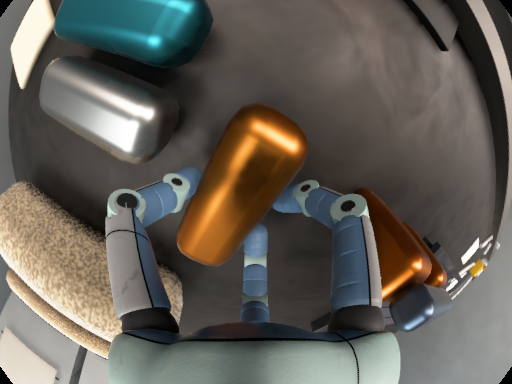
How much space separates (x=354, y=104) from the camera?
0.395 feet

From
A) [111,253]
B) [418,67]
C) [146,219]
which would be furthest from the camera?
[418,67]

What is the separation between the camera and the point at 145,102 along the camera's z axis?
3.10 inches

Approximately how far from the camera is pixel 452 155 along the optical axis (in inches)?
5.47

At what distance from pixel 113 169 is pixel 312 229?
0.683ft

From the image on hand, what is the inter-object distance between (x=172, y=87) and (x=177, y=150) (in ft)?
0.164

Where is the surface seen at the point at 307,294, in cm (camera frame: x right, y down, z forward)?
(8.2, 16.4, 26.0)

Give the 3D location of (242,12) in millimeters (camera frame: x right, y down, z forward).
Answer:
(-9, -122, 85)

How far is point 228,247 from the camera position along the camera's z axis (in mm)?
124

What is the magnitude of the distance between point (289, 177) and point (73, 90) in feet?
0.475

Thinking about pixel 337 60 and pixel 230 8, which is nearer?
pixel 230 8

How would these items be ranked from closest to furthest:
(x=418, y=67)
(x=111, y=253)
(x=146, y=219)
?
(x=111, y=253), (x=146, y=219), (x=418, y=67)

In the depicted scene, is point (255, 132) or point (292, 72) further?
point (292, 72)

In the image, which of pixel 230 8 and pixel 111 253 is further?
pixel 230 8

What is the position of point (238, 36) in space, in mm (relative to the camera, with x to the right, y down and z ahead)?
(-12, -105, 95)

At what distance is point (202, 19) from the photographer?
0.209ft

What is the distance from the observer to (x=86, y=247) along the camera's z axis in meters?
0.136

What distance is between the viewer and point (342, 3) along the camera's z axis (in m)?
0.077

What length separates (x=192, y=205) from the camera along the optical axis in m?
0.114

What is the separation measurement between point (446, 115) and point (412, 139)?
6.7 cm

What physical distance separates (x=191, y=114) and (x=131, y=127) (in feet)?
0.174

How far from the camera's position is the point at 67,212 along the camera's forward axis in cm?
15.0

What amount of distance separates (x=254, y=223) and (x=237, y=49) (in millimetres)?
118
